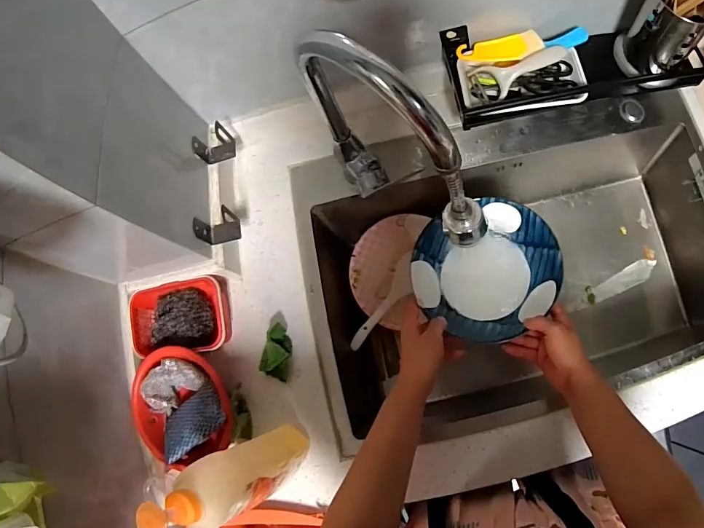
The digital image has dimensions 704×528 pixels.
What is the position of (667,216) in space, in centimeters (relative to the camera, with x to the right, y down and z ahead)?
(63.6, -8.6, 74.6)

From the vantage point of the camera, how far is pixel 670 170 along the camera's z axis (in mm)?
654

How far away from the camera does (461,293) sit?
2.010 feet

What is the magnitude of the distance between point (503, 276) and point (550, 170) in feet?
0.89

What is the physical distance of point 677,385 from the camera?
0.50 meters

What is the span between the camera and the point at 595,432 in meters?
0.42

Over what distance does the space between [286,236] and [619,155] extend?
25.66 inches

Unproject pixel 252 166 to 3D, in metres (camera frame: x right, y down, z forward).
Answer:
(-0.171, -0.158, 0.732)

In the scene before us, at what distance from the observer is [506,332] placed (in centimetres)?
54.9

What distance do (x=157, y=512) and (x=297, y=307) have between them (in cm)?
38.2

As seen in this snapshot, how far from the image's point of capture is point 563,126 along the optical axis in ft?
2.02

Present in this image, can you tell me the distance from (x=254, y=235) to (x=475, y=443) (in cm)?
44.7

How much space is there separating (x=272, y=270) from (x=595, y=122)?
557 millimetres

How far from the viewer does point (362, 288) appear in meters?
0.78

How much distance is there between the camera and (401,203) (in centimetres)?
79.5

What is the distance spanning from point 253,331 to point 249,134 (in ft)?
1.11

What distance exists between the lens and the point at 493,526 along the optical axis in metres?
0.45

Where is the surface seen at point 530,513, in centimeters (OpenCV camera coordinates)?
(19.5, 31.3, 45.5)
